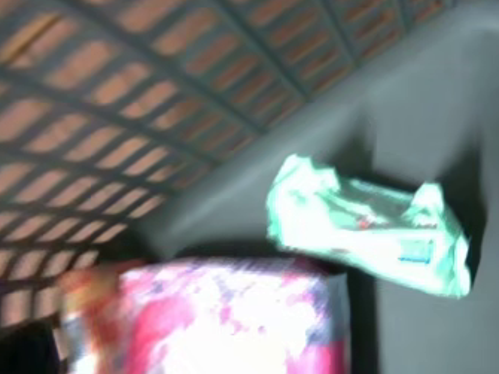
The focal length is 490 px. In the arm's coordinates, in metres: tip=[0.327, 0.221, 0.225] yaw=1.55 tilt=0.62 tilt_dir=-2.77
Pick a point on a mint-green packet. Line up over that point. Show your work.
Mint-green packet: at (365, 225)
Going straight down, the gripper lands at: (373, 273)
Error right in the image ≈ -0.001 m
Error up in the image ≈ 0.028 m
Image right, in the arm's axes = (cos(yaw), sin(yaw)) = (cos(1.55), sin(1.55)) = (0.021, 1.000)
Image up, in the arm's axes = (-sin(yaw), cos(yaw)) = (-1.000, 0.021)
Move = error right × image right + error up × image up = -0.001 × (0.021, 1.000) + 0.028 × (-1.000, 0.021) = (-0.028, 0.000) m
Goal = tip + move = (0.327, 0.221) + (-0.028, 0.000) = (0.299, 0.221) m
Length of the move = √((-0.028)² + 0.000²) = 0.028 m
Lined up to begin with (within 0.02 m)? 0.028 ≥ 0.02, so no
